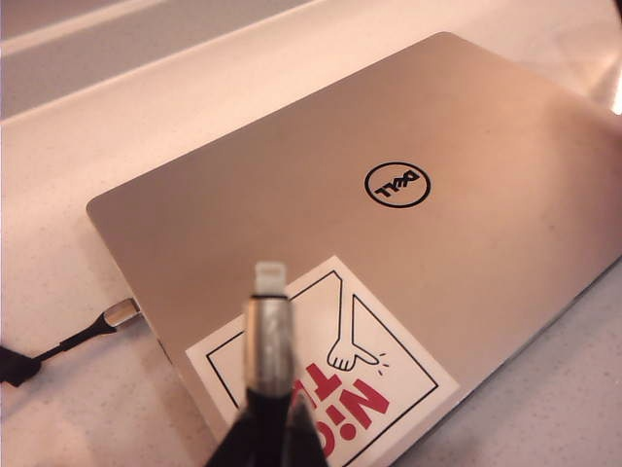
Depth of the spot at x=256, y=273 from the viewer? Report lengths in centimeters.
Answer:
About 23.7 cm.
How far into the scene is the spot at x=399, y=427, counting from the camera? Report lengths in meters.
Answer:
About 0.184 m.
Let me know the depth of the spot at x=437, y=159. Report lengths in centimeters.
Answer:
About 28.4 cm.
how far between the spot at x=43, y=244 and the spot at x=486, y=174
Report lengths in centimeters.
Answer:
About 28.2 cm.
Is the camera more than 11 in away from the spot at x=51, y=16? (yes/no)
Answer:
Yes.
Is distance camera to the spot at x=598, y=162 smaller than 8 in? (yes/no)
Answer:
No.
